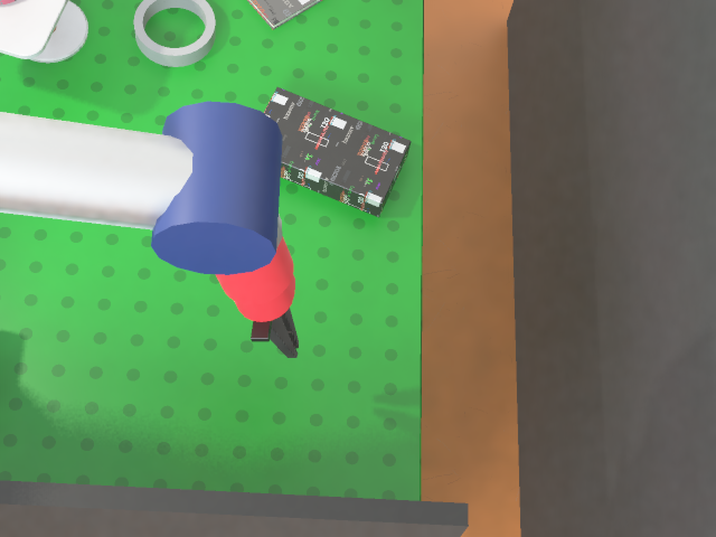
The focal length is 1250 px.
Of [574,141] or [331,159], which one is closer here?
[331,159]

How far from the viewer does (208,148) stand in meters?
0.976

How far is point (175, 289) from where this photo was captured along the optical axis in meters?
1.386

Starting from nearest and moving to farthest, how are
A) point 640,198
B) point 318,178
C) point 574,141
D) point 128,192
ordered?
1. point 128,192
2. point 318,178
3. point 640,198
4. point 574,141

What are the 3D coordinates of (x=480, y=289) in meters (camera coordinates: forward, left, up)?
(2.328, -0.229, -0.039)

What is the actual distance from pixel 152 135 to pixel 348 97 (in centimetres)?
56.0

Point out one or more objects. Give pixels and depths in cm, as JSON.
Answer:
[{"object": "box", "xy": [337, 152], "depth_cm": 143.4}]

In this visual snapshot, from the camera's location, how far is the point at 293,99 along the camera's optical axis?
57.41 inches

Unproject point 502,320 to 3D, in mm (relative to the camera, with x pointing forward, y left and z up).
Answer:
(2306, -268, -96)

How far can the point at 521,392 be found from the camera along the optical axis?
86.85 inches

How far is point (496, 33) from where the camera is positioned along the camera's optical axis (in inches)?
101.20

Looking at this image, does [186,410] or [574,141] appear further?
[574,141]

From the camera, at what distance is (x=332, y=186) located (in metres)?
1.423

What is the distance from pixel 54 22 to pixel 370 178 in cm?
38.5

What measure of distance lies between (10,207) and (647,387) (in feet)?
2.750

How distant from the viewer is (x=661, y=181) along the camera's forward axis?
148.1 centimetres

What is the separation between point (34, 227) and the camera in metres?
1.401

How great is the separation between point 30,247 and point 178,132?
1.521 feet
